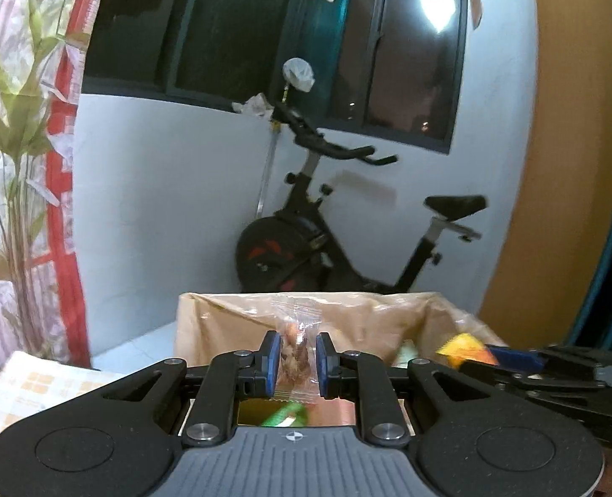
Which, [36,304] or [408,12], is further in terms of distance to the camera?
[408,12]

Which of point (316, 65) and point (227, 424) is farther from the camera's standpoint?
point (316, 65)

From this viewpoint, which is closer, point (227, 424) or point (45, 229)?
point (227, 424)

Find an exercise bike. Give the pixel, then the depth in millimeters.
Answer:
[323, 253], 1363 millimeters

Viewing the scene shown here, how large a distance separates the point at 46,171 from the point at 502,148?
1.522m

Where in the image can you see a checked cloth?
(28, 383)

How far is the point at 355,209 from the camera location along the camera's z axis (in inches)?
59.19

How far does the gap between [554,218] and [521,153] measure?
0.608 m

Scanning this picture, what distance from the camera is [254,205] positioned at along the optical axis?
167.7cm

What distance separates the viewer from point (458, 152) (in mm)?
1218

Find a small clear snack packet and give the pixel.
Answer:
(298, 337)

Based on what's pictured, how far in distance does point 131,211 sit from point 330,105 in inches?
47.34

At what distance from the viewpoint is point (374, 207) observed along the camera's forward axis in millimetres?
1456

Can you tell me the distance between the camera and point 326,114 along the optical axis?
5.466ft

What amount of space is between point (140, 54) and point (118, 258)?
2.734 feet

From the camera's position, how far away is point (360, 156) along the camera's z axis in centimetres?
100.0

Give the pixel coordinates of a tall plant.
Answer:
(16, 148)

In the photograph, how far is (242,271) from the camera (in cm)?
154.8

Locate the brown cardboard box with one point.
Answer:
(218, 308)

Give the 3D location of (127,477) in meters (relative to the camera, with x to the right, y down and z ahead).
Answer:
(-0.032, 0.041, 0.038)

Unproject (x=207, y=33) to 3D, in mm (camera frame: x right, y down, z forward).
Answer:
(-459, -1040, 1200)

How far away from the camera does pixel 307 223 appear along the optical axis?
1.332 meters
